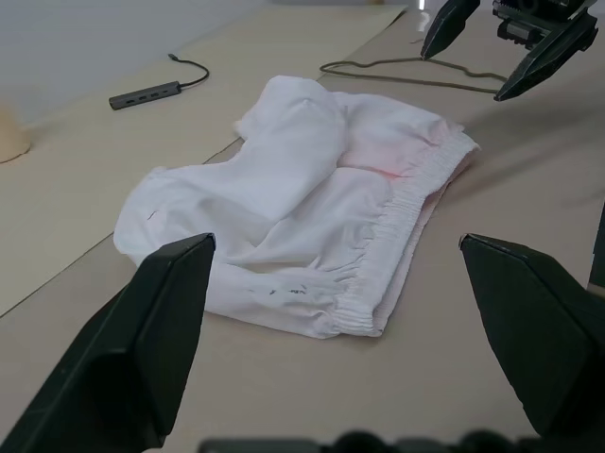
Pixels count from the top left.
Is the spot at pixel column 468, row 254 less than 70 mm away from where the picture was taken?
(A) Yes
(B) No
(B) No

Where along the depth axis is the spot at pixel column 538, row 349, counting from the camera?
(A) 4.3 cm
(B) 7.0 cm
(B) 7.0 cm

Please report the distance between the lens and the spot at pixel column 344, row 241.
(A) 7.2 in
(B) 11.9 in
(B) 11.9 in

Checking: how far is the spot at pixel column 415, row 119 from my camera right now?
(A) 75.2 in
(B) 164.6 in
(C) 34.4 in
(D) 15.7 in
(D) 15.7 in

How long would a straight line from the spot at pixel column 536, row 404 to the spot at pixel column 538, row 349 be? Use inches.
0.4 in

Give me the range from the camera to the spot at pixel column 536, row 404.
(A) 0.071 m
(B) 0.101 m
(A) 0.071 m

